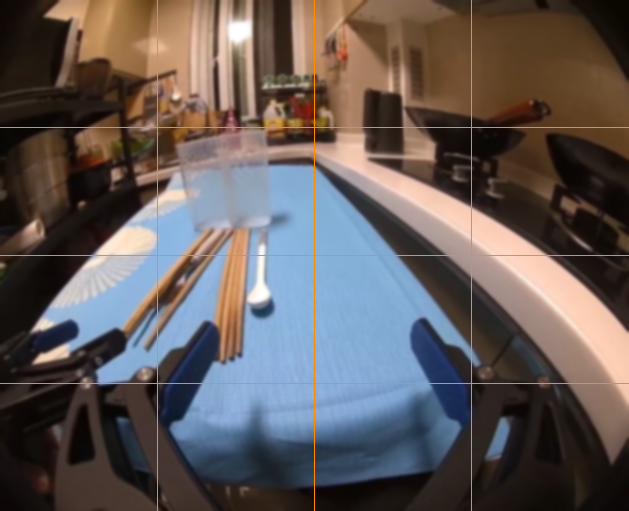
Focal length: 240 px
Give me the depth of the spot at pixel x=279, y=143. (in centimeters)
127.0cm
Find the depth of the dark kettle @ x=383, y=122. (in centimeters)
73.1cm
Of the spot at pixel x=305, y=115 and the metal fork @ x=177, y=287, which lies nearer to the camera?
the metal fork @ x=177, y=287
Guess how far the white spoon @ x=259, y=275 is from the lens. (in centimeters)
25.8cm
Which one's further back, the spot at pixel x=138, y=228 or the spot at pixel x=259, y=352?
the spot at pixel x=138, y=228
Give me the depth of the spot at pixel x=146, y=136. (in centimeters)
102.2cm
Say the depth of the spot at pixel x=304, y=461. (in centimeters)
11.2cm
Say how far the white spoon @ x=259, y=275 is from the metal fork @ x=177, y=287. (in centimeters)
9.9cm
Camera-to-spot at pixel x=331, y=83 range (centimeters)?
113.4cm
